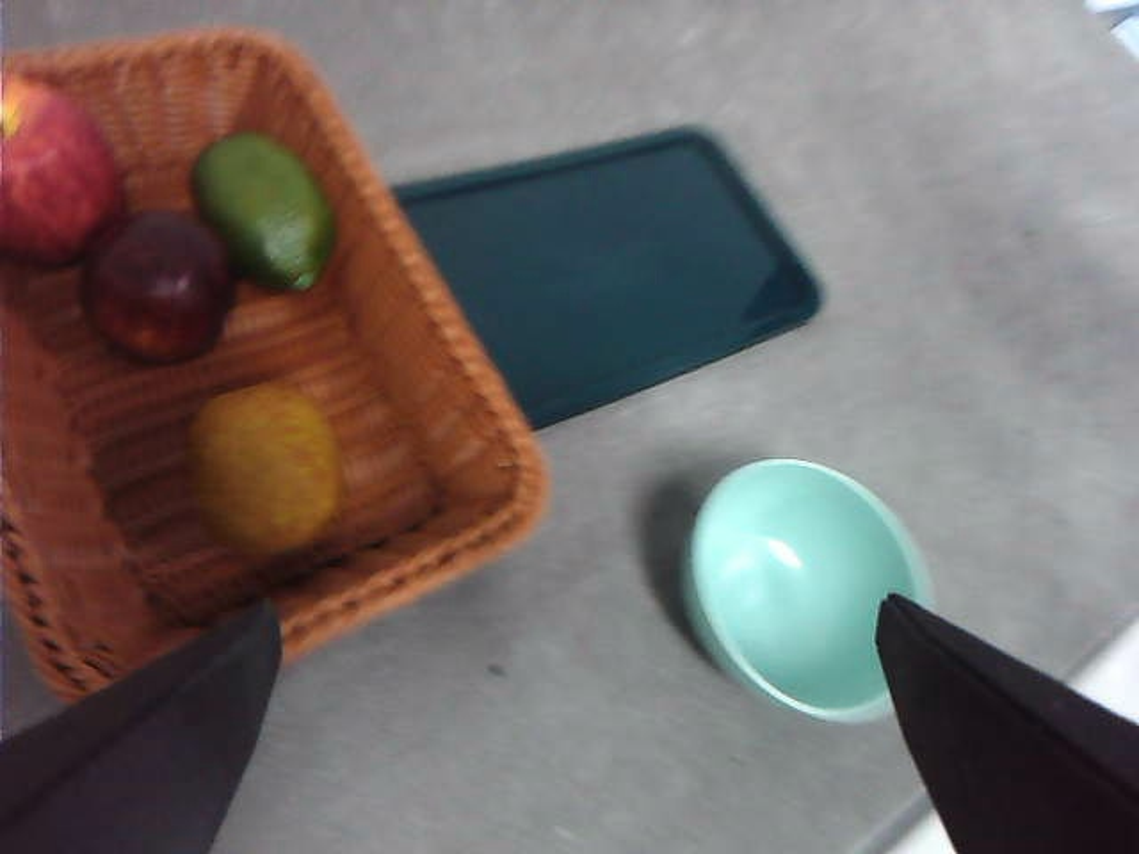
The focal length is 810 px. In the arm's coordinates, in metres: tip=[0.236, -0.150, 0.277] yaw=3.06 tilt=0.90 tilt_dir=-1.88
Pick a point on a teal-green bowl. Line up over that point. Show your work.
Teal-green bowl: pixel (796, 559)
Where the gripper would land: (422, 792)
Offset right in the picture ~ 0.189 m
Offset up in the picture ~ 0.118 m
Picture right, in the arm's axes = (cos(yaw), sin(yaw)) = (cos(3.06), sin(3.06)) = (-0.997, 0.082)
Picture up, in the arm's axes = (-sin(yaw), cos(yaw)) = (-0.082, -0.997)
Move = offset right * picture right + offset up * picture up = 0.189 * (-0.997, 0.082) + 0.118 * (-0.082, -0.997) = (-0.198, -0.102) m
New position = tip + move = (0.236, -0.150) + (-0.198, -0.102) = (0.038, -0.252) m
Distance to move = sqrt((-0.198)**2 + (-0.102)**2) = 0.223 m
Lined up to begin with (within 0.02 m)? 0.223 >= 0.02, so no
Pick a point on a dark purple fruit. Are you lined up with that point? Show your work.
Dark purple fruit: pixel (161, 289)
Where the gripper would land: (422, 792)
Offset right in the picture ~ -0.130 m
Offset up in the picture ~ 0.181 m
Picture right, in the arm's axes = (cos(yaw), sin(yaw)) = (cos(3.06), sin(3.06)) = (-0.997, 0.082)
Picture up, in the arm's axes = (-sin(yaw), cos(yaw)) = (-0.082, -0.997)
Move = offset right * picture right + offset up * picture up = -0.130 * (-0.997, 0.082) + 0.181 * (-0.082, -0.997) = (0.115, -0.191) m
New position = tip + move = (0.236, -0.150) + (0.115, -0.191) = (0.351, -0.341) m
Distance to move = sqrt(0.115**2 + (-0.191)**2) = 0.223 m
Lined up (within 0.02 m)? 0.223 >= 0.02, so no
